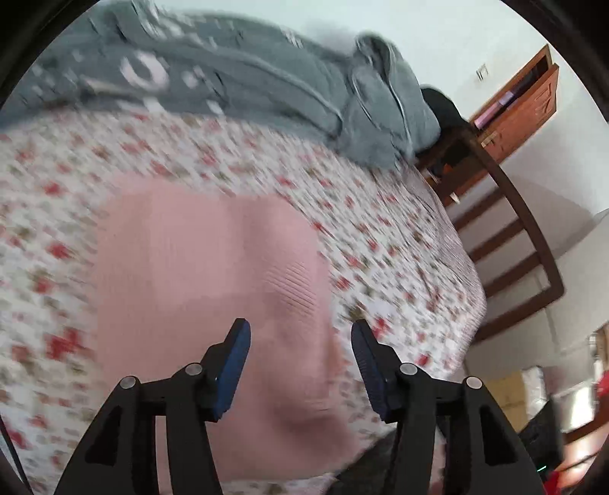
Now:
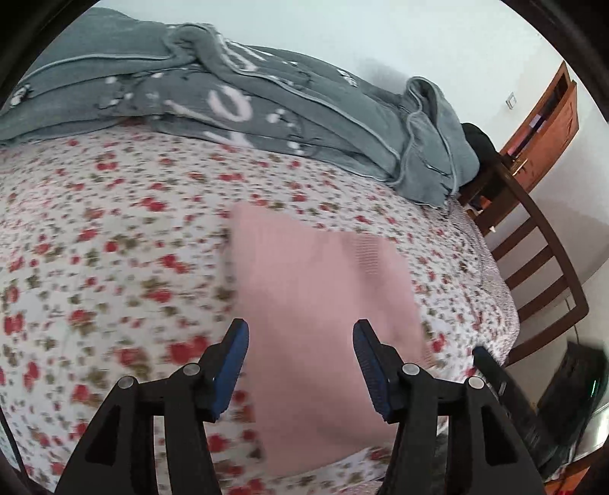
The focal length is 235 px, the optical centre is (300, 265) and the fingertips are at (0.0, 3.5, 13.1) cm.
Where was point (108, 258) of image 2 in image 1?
[6, 251]
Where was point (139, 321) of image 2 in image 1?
[26, 315]
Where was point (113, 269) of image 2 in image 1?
[8, 262]
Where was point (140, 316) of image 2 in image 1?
[27, 309]
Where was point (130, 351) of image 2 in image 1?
[20, 347]
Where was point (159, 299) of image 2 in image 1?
[42, 289]
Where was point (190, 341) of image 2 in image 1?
[65, 334]
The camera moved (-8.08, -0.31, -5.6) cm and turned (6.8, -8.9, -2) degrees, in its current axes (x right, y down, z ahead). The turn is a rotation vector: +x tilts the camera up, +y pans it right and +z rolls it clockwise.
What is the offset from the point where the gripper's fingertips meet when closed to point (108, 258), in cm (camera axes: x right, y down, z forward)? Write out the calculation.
Match in image 1: (6, 251)
Lens distortion: too large to triangulate
Depth by eye ≈ 19.5 cm
Right of the camera ≈ -21.2 cm
Down from the camera ≈ -0.7 cm
From the fingertips = (right, down, depth) − fingertips = (-21.2, -0.7, 19.5) − (0.0, 3.5, 13.1) = (-21.2, -4.2, 6.4) cm
Between the fingers? no
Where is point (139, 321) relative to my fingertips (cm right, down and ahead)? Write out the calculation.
Match in image 1: (26, 315)
Lens distortion: too large to triangulate
Depth by eye ≈ 17.7 cm
Right of the camera ≈ -15.0 cm
Down from the camera ≈ 5.2 cm
From the fingertips = (right, down, depth) − fingertips = (-15.0, 5.2, 17.7) − (0.0, 3.5, 13.1) = (-15.0, 1.7, 4.6) cm
Between the fingers? no
